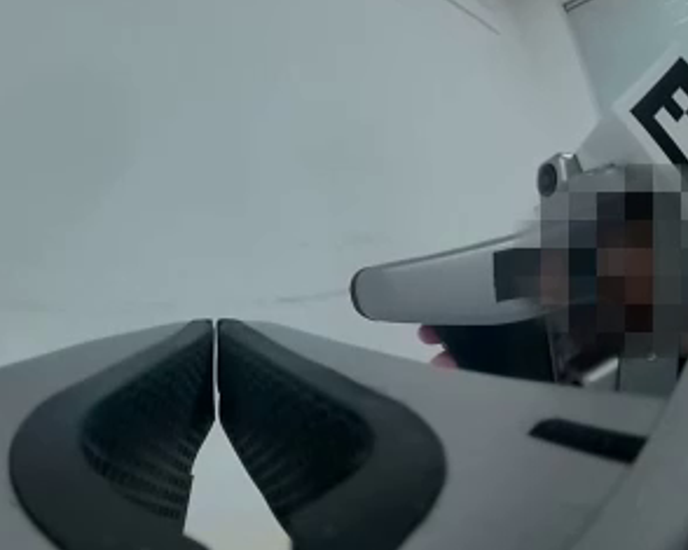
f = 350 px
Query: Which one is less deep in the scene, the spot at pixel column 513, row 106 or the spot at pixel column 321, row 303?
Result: Between the spot at pixel column 513, row 106 and the spot at pixel column 321, row 303, the one that comes first in depth is the spot at pixel column 321, row 303.
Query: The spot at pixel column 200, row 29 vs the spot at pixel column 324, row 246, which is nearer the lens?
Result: In the depth comparison of the spot at pixel column 200, row 29 and the spot at pixel column 324, row 246, the closer one is the spot at pixel column 200, row 29.
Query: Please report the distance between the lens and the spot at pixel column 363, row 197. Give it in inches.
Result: In this image, the depth of the spot at pixel column 363, row 197 is roughly 34.3 inches.
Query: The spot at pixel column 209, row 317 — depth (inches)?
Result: The camera is separated from the spot at pixel column 209, row 317 by 24.0 inches.
